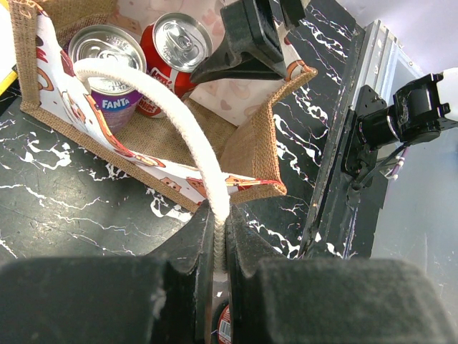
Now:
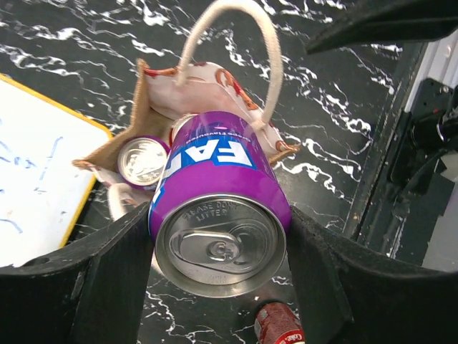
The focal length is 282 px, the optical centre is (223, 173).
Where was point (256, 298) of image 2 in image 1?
[218, 294]
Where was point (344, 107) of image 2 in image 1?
[306, 92]
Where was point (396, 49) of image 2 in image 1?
[343, 55]
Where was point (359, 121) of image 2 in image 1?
[318, 108]
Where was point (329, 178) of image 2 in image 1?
[294, 158]
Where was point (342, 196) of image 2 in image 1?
[306, 178]
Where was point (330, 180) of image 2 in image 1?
[296, 161]
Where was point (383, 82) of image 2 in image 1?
[335, 79]
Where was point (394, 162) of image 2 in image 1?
[347, 153]
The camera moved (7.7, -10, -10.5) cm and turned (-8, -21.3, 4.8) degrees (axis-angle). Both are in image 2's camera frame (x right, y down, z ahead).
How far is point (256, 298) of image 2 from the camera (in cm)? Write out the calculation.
Match in image 1: (218, 294)
Lens distortion: small
Without the rotation = (218, 294) rotated by (8, 21.3, -4.8) degrees = (334, 252)
Shift in x = 334 − 256 = 78 px
Pixels from centre = 334 − 223 = 111 px
Depth = (focal length × move right − pixels from centre × move ahead) ÷ shift = (282 × 7.7 − 111 × (-10.5)) ÷ 78 = (2171.4 − (-1165.5)) ÷ 78 = 3336.9 ÷ 78 = 42.8 cm
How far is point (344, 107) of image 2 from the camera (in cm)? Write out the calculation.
Match in image 1: (306, 92)
Lens distortion: small
Without the rotation = (306, 92) rotated by (8, 21.3, -4.8) degrees = (439, 10)
Shift in y = 10 − 107 = -97 px
Pixels from centre = 10 − 173 = -163 px
Depth = (focal length × move down − pixels from centre × move ahead) ÷ shift = (282 × (-10) − (-163) × (-10.5)) ÷ (-97) = (-2820 − 1711.5) ÷ (-97) = -4531.5 ÷ (-97) = 46.7 cm
